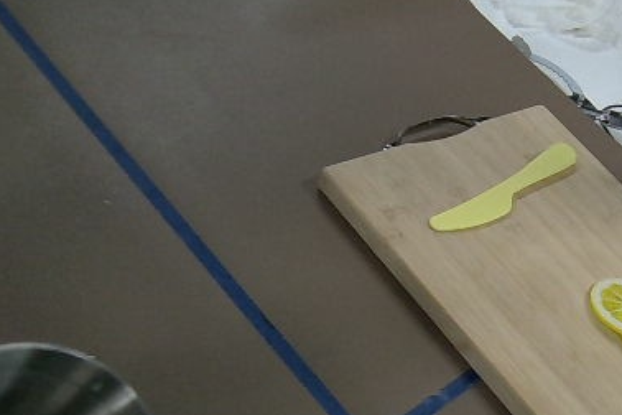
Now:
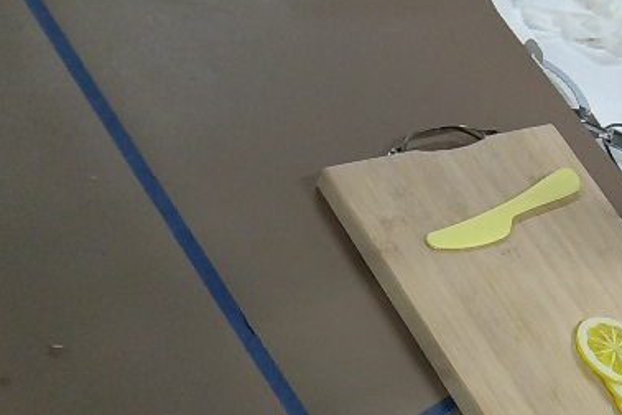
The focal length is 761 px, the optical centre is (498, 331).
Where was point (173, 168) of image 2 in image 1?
[180, 186]
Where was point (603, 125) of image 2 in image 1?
[599, 108]
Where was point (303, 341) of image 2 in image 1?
[321, 331]
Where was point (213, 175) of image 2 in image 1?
[218, 188]
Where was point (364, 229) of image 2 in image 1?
[368, 220]
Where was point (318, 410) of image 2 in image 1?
[343, 393]
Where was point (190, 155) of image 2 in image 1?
[194, 172]
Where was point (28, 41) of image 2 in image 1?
[32, 87]
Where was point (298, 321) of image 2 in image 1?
[315, 313]
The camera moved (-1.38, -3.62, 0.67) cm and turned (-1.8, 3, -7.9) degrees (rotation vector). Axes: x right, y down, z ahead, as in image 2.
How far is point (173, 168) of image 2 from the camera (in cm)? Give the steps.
Match in image 1: (180, 186)
Lens distortion: small
Without the rotation = (180, 186) rotated by (1.8, -3, 7.9) degrees = (155, 111)
Shift in y = 111 - 168 = -57 px
Pixels from centre = 111 - 331 = -220 px
Depth = (focal length * move down - pixels from centre * move ahead) / shift = (761 * (-3.62) - (-220) * 0.67) / (-57) = (-2754.82 - (-147.4)) / (-57) = -2607.42 / (-57) = 45.7 cm
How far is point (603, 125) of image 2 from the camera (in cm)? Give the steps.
Match in image 1: (599, 108)
Lens distortion: small
Without the rotation = (599, 108) rotated by (1.8, -3, 7.9) degrees = (591, 97)
Shift in y = 97 - 125 = -28 px
Pixels from centre = 97 - 331 = -234 px
Depth = (focal length * move down - pixels from centre * move ahead) / shift = (761 * (-3.62) - (-234) * 0.67) / (-28) = (-2754.82 - (-156.78)) / (-28) = -2598.04 / (-28) = 92.8 cm
